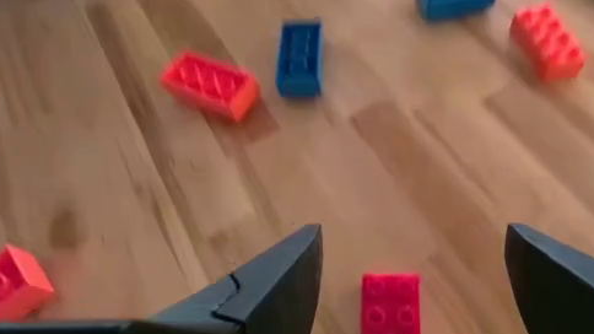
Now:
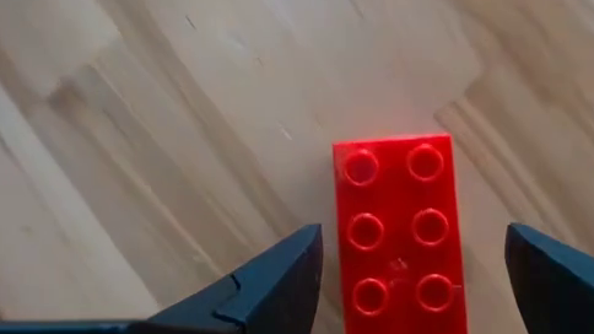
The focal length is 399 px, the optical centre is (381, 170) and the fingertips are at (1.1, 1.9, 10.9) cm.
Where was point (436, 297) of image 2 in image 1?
out of view
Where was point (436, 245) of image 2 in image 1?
[408, 325]
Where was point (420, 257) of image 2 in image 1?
[400, 330]
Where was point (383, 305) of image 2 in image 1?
out of view
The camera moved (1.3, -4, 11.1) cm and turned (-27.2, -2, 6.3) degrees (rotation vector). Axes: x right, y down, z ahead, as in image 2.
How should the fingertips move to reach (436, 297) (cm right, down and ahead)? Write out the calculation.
Same point in image 1: out of view, so can't triangulate
Estimated depth ≈ 9.7 cm
Right of the camera = (x - centre x) × depth / focal length = (436 - 381) × 9.7 / 399 = 1.3 cm
Down from the camera = (y - centre y) × depth / focal length = (297 - 170) × 9.7 / 399 = 3.1 cm
From the fingertips = (right, down, depth) - fingertips = (1.3, 3.1, 9.7) - (1.1, 1.9, 10.9) = (0.2, 1.2, -1.2) cm
Would the fingertips close on that exact spot? yes
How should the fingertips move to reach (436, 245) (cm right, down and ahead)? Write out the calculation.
Same point in image 1: (408, 325)
Lens distortion: small
Without the rotation = (408, 325) rotated by (27.2, 2, -6.3) degrees = (426, 124)
Disparity in y = 124 - 245 = -121 px
Pixels from centre = 124 - 170 = -46 px
Depth = (focal length × move down - pixels from centre × move ahead) / disparity = (399 × (-4) - (-46) × 11.1) / (-121) = (-1596 - (-510.6)) / (-121) = -1085.4 / (-121) = 9.0 cm
Right of the camera = (x - centre x) × depth / focal length = (436 - 381) × 9.0 / 399 = 1.2 cm
Down from the camera = (y - centre y) × depth / focal length = (245 - 170) × 9.0 / 399 = 1.7 cm
From the fingertips = (right, down, depth) - fingertips = (1.2, 1.7, 9.0) - (1.1, 1.9, 10.9) = (0.1, -0.2, -1.9) cm
Would the fingertips close on that exact spot? yes
